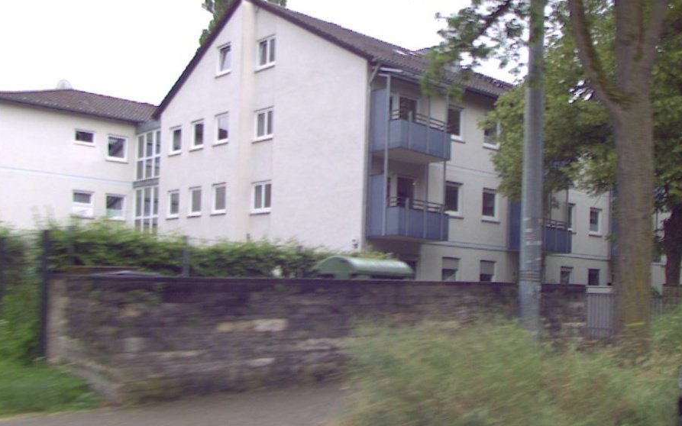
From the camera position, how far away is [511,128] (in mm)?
19573

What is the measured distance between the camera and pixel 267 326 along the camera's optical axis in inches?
369

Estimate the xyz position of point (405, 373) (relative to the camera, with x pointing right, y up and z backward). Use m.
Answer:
(0.56, -1.37, -6.62)

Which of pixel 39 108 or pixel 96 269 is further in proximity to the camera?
pixel 39 108

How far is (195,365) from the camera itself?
868 cm

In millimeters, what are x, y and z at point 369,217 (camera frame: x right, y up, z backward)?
(930, -149, -25412)

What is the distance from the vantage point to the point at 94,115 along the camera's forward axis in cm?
3599

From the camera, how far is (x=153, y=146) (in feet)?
118

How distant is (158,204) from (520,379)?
29.6 m

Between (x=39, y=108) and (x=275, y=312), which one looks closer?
(x=275, y=312)

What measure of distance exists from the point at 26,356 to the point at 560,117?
13.5 meters

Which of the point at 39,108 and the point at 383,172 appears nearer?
the point at 383,172

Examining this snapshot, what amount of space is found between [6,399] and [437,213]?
64.8 feet

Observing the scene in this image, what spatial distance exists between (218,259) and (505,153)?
34.6 feet

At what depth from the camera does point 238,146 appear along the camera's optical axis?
99.1 feet

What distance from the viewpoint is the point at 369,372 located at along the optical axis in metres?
6.51

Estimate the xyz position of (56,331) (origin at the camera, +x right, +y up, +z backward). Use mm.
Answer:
(-3813, -1526, -9938)

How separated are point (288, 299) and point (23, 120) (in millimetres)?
28167

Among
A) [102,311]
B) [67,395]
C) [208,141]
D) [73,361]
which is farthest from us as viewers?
[208,141]

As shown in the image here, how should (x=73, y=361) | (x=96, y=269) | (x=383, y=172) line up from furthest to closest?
1. (x=383, y=172)
2. (x=96, y=269)
3. (x=73, y=361)

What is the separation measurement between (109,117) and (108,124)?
1.05 ft

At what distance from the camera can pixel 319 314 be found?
9989mm

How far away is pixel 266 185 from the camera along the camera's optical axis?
1182 inches
